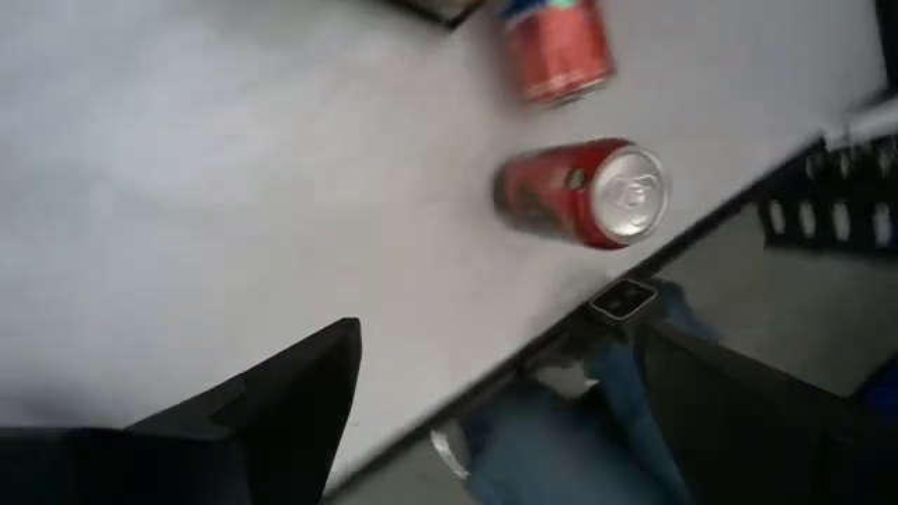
### Can you tell me the distance from the gripper's fingers to the can at pixel (581, 194), in m? Leave out the unit.
0.159

